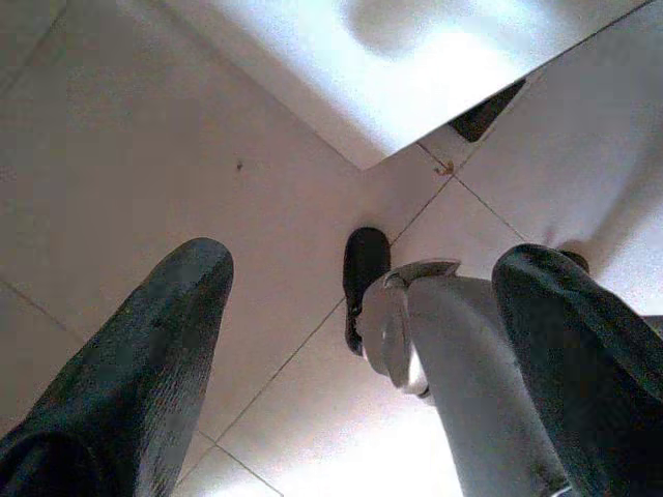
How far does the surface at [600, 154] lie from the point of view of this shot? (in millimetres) 607 millimetres.
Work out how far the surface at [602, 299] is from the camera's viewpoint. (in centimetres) 7.4 centimetres.
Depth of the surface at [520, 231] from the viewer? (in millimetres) 626 millimetres.
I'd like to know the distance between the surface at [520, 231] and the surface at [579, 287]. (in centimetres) 59.5 centimetres.
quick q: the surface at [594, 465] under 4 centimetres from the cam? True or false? False.
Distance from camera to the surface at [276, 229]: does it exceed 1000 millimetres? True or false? False.
